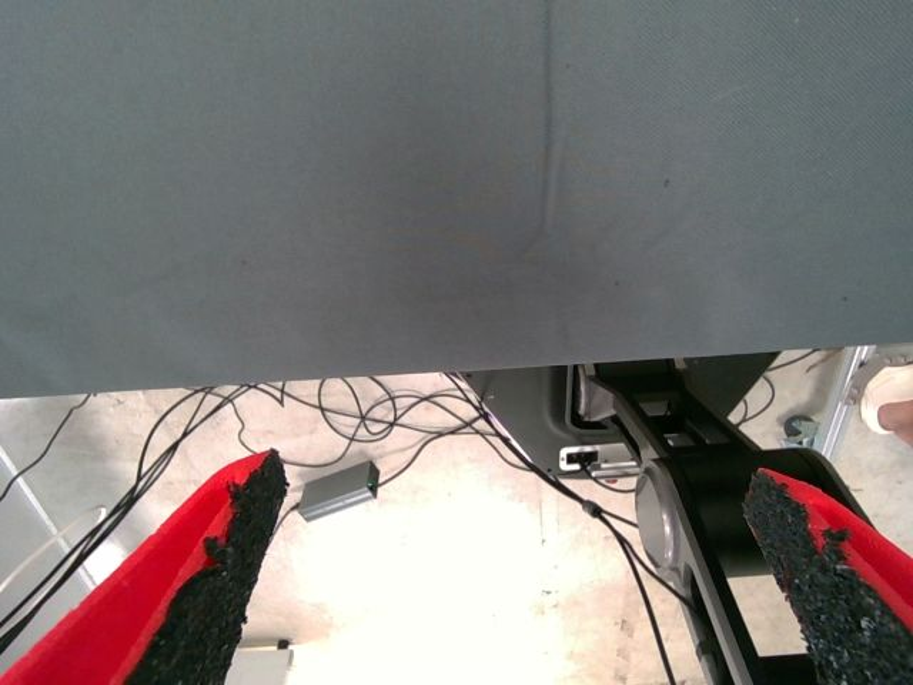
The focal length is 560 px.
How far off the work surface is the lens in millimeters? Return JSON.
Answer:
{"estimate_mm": 216}
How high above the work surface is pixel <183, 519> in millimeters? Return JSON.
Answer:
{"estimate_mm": 163}
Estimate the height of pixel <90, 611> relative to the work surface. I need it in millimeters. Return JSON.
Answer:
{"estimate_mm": 178}
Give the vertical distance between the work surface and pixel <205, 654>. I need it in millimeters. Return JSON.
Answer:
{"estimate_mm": 176}
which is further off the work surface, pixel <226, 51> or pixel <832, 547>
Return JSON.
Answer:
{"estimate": "pixel <832, 547>"}
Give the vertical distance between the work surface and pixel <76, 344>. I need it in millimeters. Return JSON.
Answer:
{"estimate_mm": 0}
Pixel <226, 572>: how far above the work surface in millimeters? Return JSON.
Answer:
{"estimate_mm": 167}
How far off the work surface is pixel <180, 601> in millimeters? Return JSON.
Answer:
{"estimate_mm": 175}
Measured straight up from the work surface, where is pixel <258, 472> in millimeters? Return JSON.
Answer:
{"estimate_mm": 151}
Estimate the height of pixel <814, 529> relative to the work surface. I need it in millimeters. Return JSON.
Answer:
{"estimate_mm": 163}
